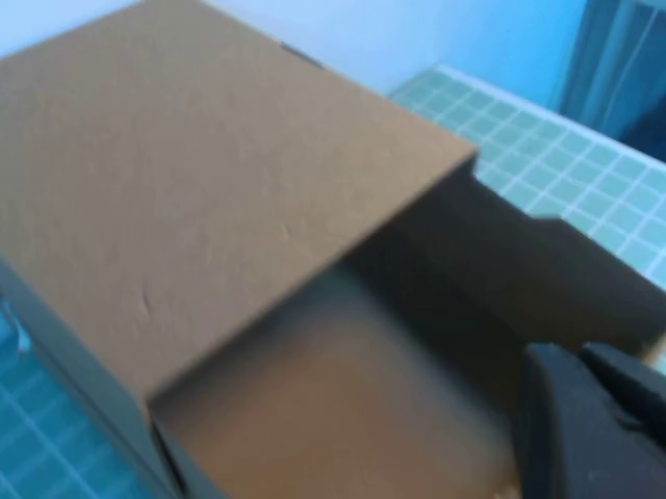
<question>Compute the depth of pixel <344, 414> in camera coordinates.</question>
<answer>Depth: 20.7 inches.</answer>
<question>What's the camera depth reading for the flat brown outer sleeve @ <209, 187>?</question>
<answer>The camera is 15.6 inches from the flat brown outer sleeve @ <209, 187>.</answer>
<question>how far is pixel <344, 414> from the flat brown outer sleeve @ <209, 187> in real life</question>
<answer>My estimate is 9.3 inches.</answer>
<question>Is the gap between the camera and pixel <16, 32> smaller than 40 inches? Write 1 for yes and 0 for no.</question>
<answer>1</answer>
<question>camera to pixel <308, 393> distance pls</question>
<answer>It's about 21.2 inches away.</answer>
<question>Camera distance of pixel <527, 287>?</question>
<answer>21.4 inches.</answer>
